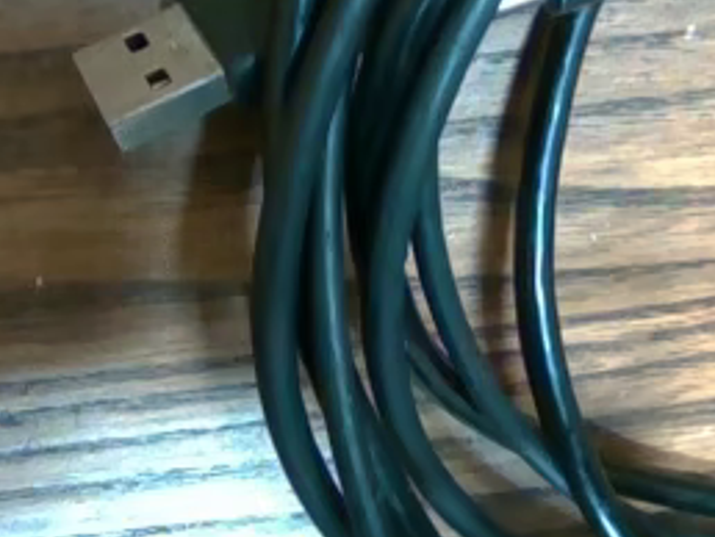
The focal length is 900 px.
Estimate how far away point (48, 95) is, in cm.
9.5
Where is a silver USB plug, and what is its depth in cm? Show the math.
Location: (151, 67)
Endpoints: (96, 106), (208, 50)
Apparent size = sqrt((208 - 96)^2 + (106 - 50)^2) = 125 px
Actual size: about 1.2 cm
Depth = focal length * actual size / apparent size = 900 * 1.2 / 125 = 8.6 cm
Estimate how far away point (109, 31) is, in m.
0.095
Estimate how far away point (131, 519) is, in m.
0.105
